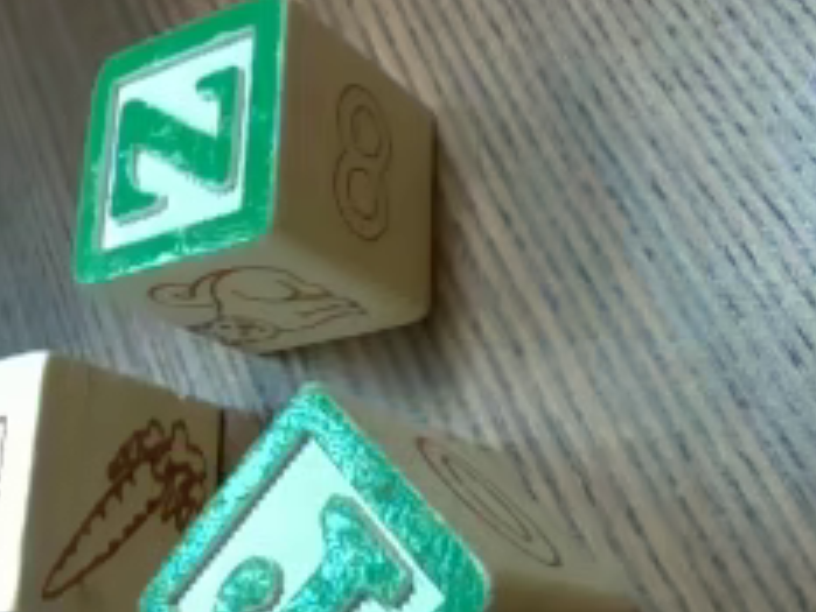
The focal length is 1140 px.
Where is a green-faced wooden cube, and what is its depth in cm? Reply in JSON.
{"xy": [260, 145], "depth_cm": 11.9}
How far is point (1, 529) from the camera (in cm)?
12.5
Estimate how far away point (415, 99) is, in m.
0.142
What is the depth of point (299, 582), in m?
0.099
